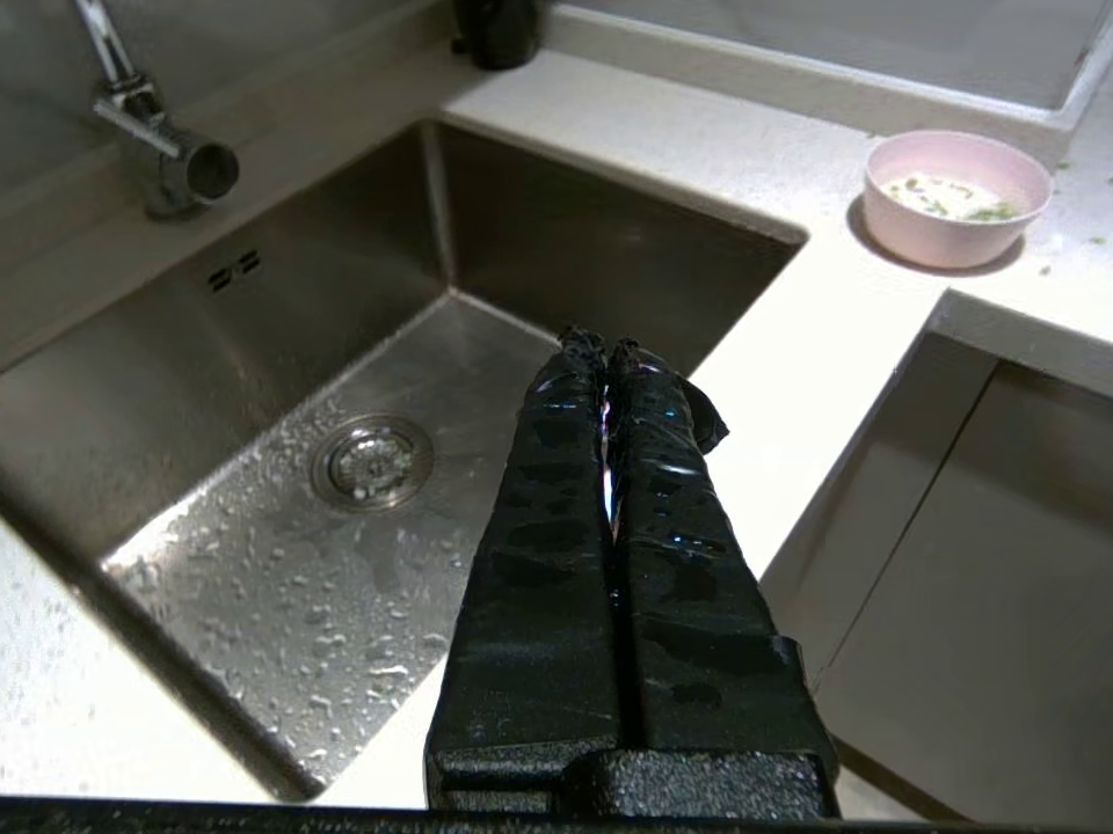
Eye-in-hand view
Looking at the small pale pink round bowl seen at (938,241), how wide is it? Round it.
=> approx. 0.12m
From this vantage point, how far off is the small pale pink round bowl seen at (938,241)? Round it.
=> approx. 0.50m
